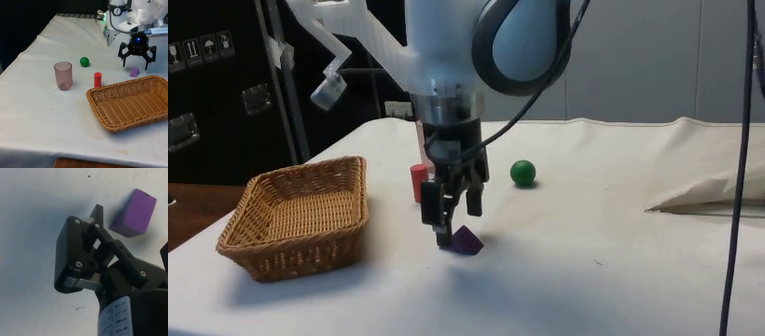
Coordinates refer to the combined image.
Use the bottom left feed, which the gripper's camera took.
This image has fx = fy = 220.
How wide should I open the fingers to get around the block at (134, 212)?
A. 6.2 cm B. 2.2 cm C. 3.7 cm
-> C
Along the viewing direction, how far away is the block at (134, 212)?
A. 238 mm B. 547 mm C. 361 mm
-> A
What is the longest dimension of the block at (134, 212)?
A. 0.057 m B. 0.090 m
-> A
